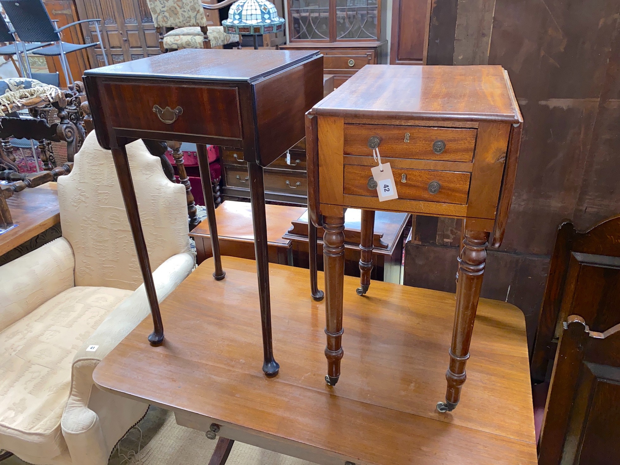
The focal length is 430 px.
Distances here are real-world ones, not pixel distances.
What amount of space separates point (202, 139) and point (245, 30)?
1861 millimetres

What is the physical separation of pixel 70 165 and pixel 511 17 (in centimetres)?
197

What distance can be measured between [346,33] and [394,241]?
2.51 meters

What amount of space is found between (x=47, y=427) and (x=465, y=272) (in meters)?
1.14

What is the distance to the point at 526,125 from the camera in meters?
1.13

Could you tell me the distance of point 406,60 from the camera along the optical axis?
3260mm

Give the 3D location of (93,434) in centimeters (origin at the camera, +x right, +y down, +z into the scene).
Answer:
(-59, 55, 116)

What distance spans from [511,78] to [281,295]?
34.8 inches

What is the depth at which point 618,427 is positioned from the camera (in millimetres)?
878

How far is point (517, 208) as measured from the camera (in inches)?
48.2

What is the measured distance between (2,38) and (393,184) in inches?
133

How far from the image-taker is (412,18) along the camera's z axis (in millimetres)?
3135

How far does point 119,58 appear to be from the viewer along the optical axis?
16.0ft

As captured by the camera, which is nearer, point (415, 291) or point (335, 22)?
point (415, 291)

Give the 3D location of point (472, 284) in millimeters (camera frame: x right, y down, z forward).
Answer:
(307, 98, 808)

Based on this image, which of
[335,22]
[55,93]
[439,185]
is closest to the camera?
[439,185]

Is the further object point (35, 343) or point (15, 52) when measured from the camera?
point (15, 52)

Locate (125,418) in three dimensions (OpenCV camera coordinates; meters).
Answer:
(-0.58, 0.59, 1.35)

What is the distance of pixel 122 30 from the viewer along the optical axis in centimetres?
465

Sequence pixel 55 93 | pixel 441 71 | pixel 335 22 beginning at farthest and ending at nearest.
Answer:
1. pixel 335 22
2. pixel 55 93
3. pixel 441 71

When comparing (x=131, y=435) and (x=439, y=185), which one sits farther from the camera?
(x=131, y=435)

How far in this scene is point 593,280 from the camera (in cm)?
107

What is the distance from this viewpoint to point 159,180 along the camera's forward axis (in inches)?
58.1
